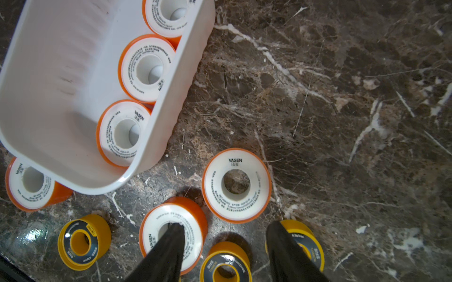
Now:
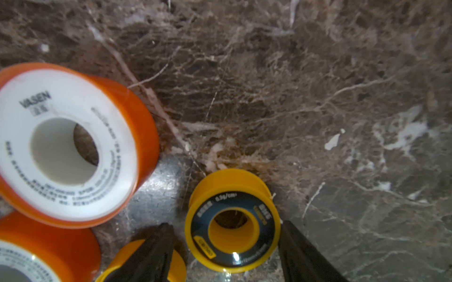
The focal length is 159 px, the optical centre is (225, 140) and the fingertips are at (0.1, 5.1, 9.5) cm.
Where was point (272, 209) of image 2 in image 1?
[321, 254]
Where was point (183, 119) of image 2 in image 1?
[281, 185]
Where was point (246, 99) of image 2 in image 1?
[317, 188]
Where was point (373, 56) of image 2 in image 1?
[391, 191]
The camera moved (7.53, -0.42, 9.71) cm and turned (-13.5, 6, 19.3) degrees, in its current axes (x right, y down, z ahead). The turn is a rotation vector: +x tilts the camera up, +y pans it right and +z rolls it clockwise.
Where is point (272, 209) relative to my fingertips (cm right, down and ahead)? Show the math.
Match in image 1: (321, 254)
Lens distortion: small
Corrected for the turn = (321, 254) rotated by (13.5, -6, -19.3) degrees = (313, 172)
Parallax in x = 313 − 272 = 41 px
Pixels from centre = 313 − 225 = 88 px
Depth = (focal length × move right − pixels from centre × move ahead) ÷ parallax = (159 × 7.53 − 88 × 9.71) ÷ 41 = (1197.27 − 854.48) ÷ 41 = 342.79 ÷ 41 = 8.4 cm
Right of the camera ≈ 2.5 cm
Down from the camera ≈ 3.5 cm
From the fingertips = (right, down, depth) − fingertips = (2.5, 3.5, 8.4) − (0.1, 5.1, 9.5) = (2.4, -1.6, -1.1) cm
Would closing now pinch that exact spot? no
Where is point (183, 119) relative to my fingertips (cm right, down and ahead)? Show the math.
Match in image 1: (281, 185)
Lens distortion: small
Corrected for the turn = (281, 185) rotated by (13.5, -6, -19.3) degrees = (267, 129)
Parallax in x = 267 − 183 = 84 px
Pixels from centre = 267 − 225 = 42 px
Depth = (focal length × move right − pixels from centre × move ahead) ÷ parallax = (159 × 7.53 − 42 × 9.71) ÷ 84 = (1197.27 − 407.82) ÷ 84 = 789.45 ÷ 84 = 9.4 cm
Right of the camera = (x − centre x) × depth ÷ focal length = (183 − 225) × 9.4 ÷ 159 = -2.5 cm
Down from the camera = (y − centre y) × depth ÷ focal length = (119 − 140) × 9.4 ÷ 159 = -1.2 cm
From the fingertips = (right, down, depth) − fingertips = (-2.5, -1.2, 9.4) − (0.1, 5.1, 9.5) = (-2.6, -6.3, -0.1) cm
Would closing now pinch that exact spot? no
